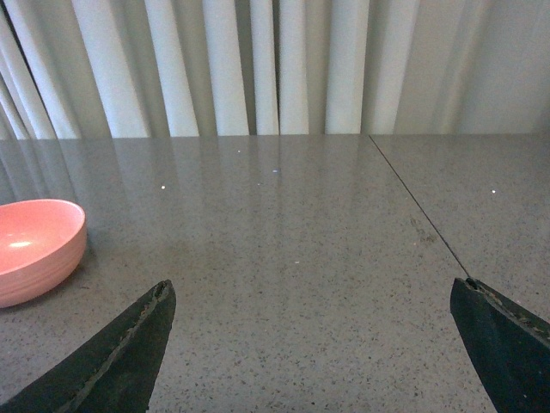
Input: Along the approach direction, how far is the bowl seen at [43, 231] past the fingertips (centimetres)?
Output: 23.5
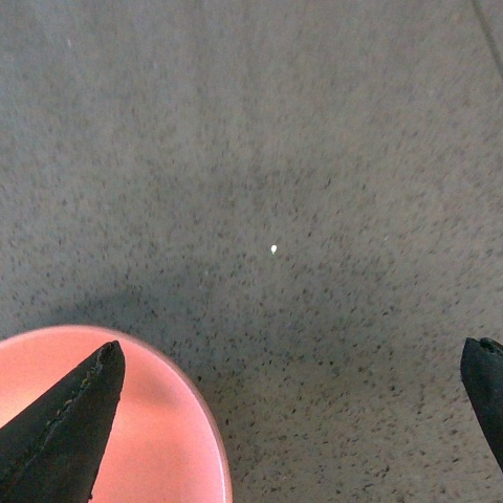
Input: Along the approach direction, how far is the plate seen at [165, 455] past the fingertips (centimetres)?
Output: 4.6
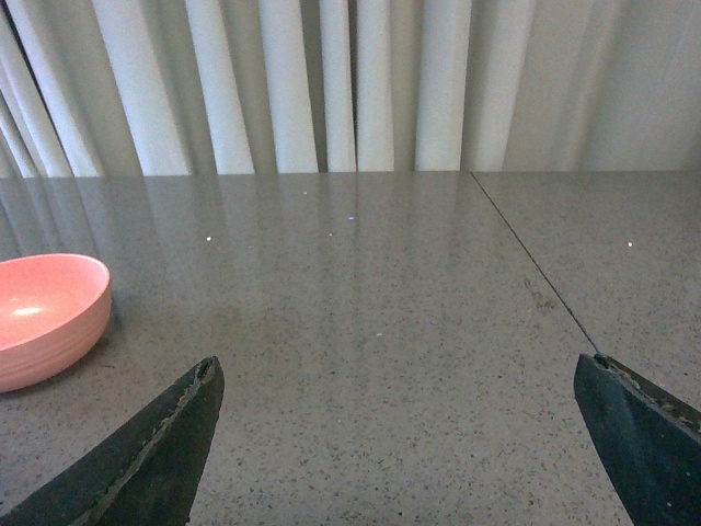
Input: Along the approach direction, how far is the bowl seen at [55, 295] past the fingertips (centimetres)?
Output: 23.5
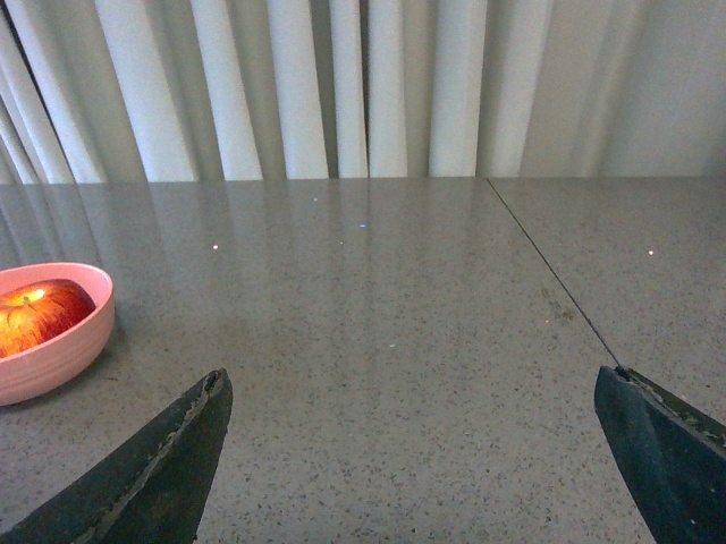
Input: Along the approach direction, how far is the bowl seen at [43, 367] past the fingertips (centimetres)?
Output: 13.5
